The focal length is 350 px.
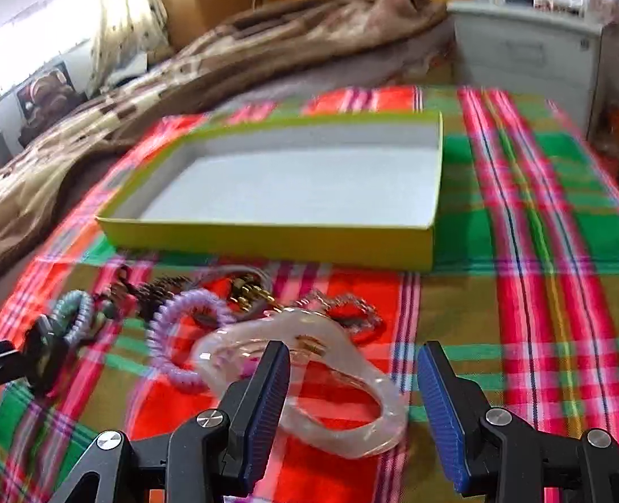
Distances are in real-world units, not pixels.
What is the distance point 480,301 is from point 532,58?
2.565 ft

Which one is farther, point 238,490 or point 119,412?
point 119,412

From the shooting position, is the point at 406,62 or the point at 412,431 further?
the point at 406,62

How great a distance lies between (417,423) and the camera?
0.13 meters

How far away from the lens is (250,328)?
5.69 inches

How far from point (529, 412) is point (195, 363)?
14.4cm

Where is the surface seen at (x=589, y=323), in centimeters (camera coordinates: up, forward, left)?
(-3.6, 13.3, -14.1)

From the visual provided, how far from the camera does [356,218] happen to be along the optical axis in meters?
0.23

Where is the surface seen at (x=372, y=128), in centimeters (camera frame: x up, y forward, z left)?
(10.8, 29.1, -5.3)

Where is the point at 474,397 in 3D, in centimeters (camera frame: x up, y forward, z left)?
(-3.9, 7.9, -4.3)

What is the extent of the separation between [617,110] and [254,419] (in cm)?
111.5

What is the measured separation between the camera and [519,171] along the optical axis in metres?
0.23

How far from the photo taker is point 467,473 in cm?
5.9

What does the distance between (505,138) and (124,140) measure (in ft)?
2.03

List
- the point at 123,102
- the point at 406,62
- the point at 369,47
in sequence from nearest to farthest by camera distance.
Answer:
the point at 369,47 → the point at 406,62 → the point at 123,102

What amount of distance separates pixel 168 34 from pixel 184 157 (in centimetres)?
248.5

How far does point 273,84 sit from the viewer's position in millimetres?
622

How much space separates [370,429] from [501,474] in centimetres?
6.0

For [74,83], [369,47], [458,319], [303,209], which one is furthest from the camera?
[74,83]

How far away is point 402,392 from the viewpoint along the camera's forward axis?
14.2 cm

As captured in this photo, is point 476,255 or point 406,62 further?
point 406,62

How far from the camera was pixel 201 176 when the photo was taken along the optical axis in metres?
0.33

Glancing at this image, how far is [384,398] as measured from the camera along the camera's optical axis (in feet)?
0.38
